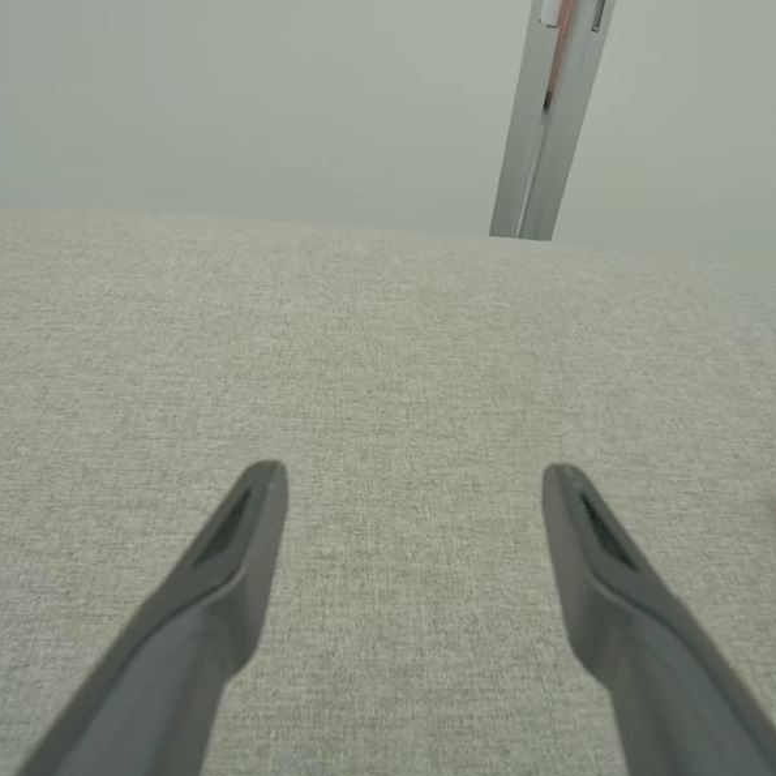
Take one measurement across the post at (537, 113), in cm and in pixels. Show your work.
Physical span ≈ 7.6 cm
Edges: (513, 107), (581, 124)
Span in pixels = sqrt((581 - 513)^2 + (124 - 107)^2) = 70 px
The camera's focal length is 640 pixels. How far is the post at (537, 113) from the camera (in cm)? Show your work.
Distance = focal length * physical span / span in pixels = 640 * 7.6 / 70 = 69.5 cm
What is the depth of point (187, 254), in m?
0.349
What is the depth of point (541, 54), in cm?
62.4
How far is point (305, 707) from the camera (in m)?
0.166
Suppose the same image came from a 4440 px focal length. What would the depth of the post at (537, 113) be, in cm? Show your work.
Distance = focal length * physical span / span in pixels = 4440 * 7.6 / 70 = 482.1 cm
